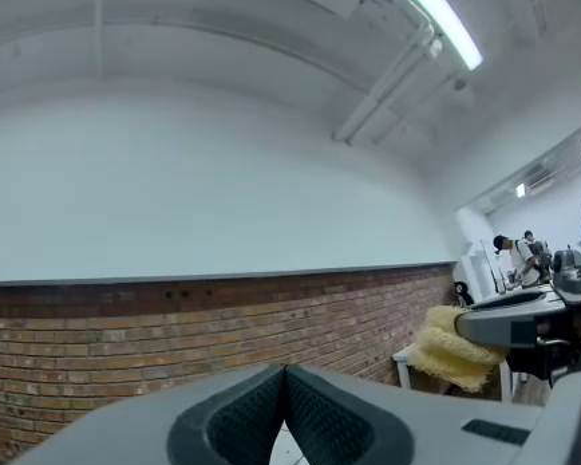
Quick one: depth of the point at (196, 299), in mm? The camera is 867 millimeters from the point at (196, 299).
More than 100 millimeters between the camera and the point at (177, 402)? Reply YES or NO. NO
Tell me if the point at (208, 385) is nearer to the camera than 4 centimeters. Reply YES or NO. NO
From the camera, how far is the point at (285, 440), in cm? I'd estimate 46.5 centimeters.
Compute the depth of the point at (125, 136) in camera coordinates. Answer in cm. Roughly 93.8 centimeters.
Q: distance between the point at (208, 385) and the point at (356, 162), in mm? Approximately 2165 millimeters.
